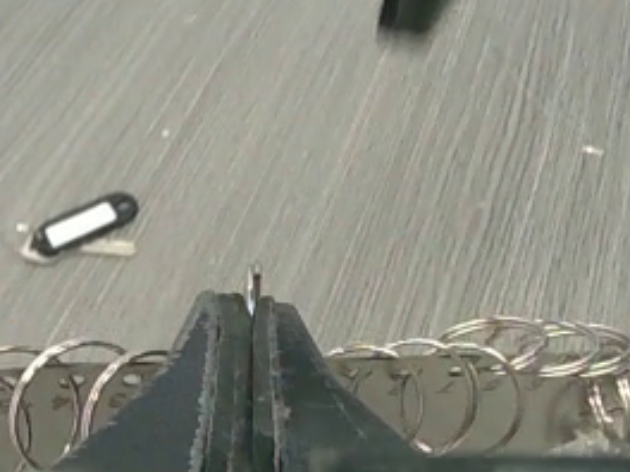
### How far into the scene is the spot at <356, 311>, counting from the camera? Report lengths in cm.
35.3 centimetres

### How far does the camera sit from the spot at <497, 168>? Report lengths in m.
0.394 metres

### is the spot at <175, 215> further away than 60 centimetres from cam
no

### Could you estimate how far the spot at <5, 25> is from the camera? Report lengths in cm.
54.1 centimetres

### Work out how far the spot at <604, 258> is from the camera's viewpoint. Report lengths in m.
0.352 metres

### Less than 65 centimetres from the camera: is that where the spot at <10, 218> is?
yes

